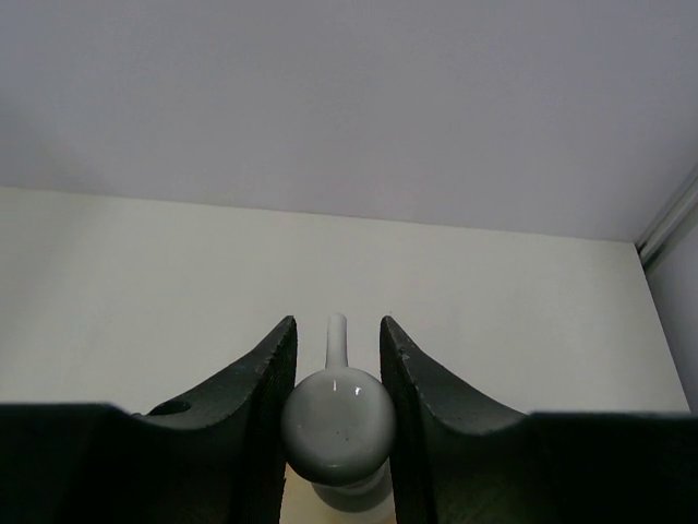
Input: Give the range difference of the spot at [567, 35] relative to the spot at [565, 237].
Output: -221 millimetres.
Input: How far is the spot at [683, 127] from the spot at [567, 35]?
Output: 181 millimetres.
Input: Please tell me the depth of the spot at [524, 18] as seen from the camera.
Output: 404 millimetres.
